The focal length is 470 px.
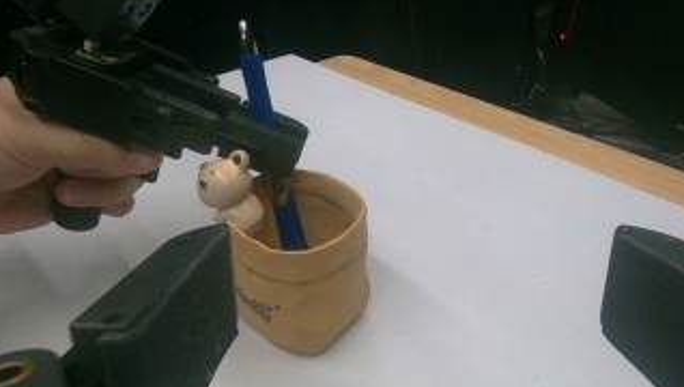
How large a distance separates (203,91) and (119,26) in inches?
1.94

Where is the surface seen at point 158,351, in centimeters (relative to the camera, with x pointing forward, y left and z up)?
(6.5, 2.5, -2.2)

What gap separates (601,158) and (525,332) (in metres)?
0.277

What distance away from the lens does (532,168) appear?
1.355 ft

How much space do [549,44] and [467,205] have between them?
72.16 inches

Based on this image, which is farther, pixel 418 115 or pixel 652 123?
pixel 652 123

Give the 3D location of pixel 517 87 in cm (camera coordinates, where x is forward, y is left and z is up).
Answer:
(174.1, -66.1, 39.9)

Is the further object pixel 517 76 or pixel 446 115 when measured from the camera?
pixel 517 76

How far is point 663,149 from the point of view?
167.0 cm

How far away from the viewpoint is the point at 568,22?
1.942 m

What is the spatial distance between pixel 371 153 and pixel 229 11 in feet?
2.947

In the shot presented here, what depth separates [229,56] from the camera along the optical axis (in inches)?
48.11

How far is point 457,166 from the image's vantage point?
1.386ft

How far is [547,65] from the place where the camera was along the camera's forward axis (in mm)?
1937

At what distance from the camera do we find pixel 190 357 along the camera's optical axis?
7.4cm

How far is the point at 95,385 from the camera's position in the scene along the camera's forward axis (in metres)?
0.060

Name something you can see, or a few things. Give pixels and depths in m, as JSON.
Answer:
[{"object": "pen", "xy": [259, 82], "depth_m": 0.246}]

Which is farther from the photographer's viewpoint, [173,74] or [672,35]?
[672,35]
